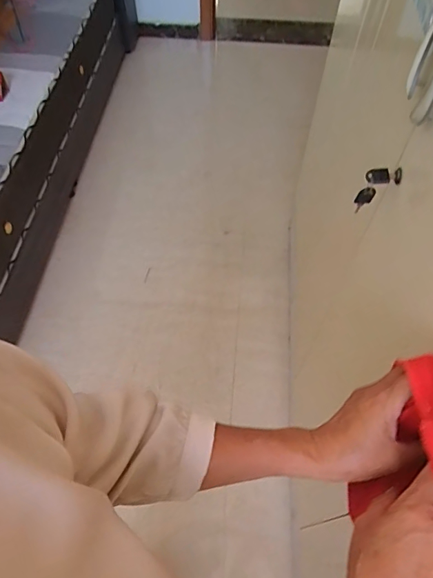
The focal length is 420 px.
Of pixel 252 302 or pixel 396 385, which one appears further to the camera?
pixel 252 302

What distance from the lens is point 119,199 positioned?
6.504 feet

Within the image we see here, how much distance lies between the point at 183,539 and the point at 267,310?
818 mm

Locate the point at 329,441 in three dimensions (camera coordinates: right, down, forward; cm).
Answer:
(10.3, 13.9, 38.5)

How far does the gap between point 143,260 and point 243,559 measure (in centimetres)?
111.3

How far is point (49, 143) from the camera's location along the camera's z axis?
1.671 m

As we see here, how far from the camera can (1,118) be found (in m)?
1.537

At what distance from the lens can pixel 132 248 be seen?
5.893 ft

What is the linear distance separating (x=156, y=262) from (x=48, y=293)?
18.15 inches

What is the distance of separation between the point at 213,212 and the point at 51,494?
171.1 cm

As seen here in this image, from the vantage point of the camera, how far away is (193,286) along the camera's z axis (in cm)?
170.1

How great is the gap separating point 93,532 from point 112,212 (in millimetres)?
1836

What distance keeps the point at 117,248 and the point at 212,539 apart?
1.161m

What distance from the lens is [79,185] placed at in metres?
2.018

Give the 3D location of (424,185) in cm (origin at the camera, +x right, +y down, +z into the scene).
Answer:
(68.4, -33.9, 138.8)

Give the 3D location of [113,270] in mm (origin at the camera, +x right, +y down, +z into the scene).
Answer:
(-429, -79, 1757)

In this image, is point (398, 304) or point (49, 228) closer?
point (398, 304)

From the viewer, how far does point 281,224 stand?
1.750 m

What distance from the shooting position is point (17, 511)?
18.1 centimetres

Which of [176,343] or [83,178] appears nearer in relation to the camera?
[176,343]

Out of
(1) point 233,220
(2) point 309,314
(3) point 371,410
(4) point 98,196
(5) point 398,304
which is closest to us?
(3) point 371,410

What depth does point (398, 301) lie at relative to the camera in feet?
4.730

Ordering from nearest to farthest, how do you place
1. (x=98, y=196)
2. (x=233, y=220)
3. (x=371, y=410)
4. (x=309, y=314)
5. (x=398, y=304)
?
(x=371, y=410) → (x=398, y=304) → (x=309, y=314) → (x=233, y=220) → (x=98, y=196)
